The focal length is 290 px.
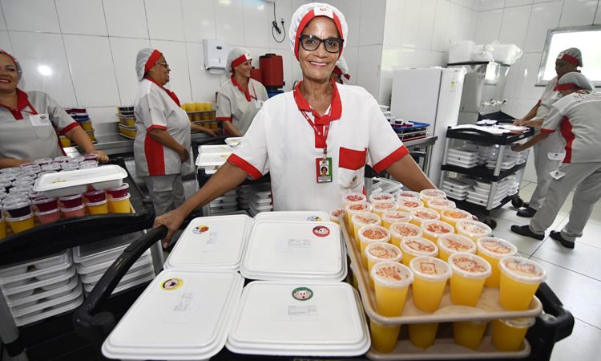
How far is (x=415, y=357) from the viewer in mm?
686

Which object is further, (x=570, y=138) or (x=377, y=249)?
(x=570, y=138)

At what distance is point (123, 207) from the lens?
1324mm

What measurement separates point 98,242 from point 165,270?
2.06ft

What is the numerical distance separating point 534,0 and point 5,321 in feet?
23.1

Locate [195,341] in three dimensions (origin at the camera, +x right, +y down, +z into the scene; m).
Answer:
(-0.25, 0.38, 0.67)

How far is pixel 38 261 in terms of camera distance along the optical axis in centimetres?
115

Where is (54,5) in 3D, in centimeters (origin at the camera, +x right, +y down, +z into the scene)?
(-254, -181, 297)

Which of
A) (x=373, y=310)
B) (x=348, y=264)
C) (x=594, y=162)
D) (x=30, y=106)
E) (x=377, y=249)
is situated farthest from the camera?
(x=594, y=162)

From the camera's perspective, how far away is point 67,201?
120cm

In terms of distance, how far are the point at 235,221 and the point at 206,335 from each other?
582 mm

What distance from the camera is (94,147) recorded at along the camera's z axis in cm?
280

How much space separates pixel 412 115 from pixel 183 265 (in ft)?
12.3

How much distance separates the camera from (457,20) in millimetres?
5066

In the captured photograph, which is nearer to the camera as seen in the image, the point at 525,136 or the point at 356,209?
the point at 356,209

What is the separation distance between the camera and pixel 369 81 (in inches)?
178

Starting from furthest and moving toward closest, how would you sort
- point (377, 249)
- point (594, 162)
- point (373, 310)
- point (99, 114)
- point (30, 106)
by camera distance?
1. point (99, 114)
2. point (594, 162)
3. point (30, 106)
4. point (377, 249)
5. point (373, 310)

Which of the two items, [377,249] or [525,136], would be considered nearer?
[377,249]

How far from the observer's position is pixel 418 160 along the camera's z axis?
11.9 feet

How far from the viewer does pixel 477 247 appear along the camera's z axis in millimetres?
830

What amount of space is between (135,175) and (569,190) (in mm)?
4704

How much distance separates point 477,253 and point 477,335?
0.23 m

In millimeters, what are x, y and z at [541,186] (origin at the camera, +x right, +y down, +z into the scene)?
(3175, 79, 3795)
